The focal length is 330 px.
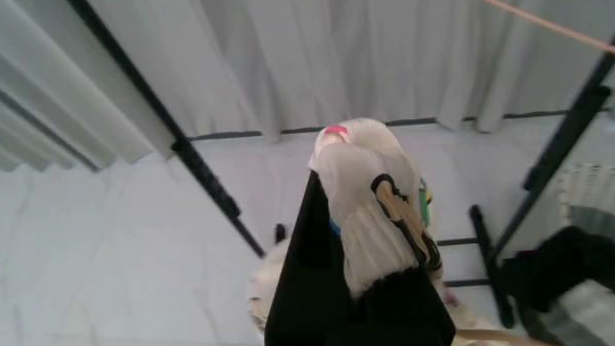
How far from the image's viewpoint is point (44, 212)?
61.80 inches

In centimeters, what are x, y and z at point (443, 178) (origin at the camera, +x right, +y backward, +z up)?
(53.5, -129.8, -2.1)

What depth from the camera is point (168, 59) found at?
1.32 m

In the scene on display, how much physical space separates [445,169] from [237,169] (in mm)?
894

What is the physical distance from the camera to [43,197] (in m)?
1.63

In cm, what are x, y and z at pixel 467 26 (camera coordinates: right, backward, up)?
(53.1, -108.5, 48.7)

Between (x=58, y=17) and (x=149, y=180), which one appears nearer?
(x=58, y=17)

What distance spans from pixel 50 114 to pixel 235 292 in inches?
41.81

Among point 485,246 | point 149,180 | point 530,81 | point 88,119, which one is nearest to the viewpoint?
point 485,246

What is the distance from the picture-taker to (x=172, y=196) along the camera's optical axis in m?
1.49

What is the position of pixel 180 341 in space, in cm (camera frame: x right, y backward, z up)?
(-43.3, -111.8, -57.3)

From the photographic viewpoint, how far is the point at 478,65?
1168 mm

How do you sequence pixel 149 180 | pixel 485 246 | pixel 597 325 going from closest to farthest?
pixel 597 325
pixel 485 246
pixel 149 180

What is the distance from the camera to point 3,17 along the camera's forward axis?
106.8cm

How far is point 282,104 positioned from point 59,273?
1.17 m

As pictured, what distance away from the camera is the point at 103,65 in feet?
4.17

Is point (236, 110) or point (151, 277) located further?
point (236, 110)

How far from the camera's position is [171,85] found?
55.70 inches

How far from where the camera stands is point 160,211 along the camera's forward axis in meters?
1.45

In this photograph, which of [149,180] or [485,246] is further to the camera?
[149,180]

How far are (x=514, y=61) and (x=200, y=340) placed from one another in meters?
1.40

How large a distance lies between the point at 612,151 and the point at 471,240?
675 millimetres

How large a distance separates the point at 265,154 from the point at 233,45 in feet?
1.65
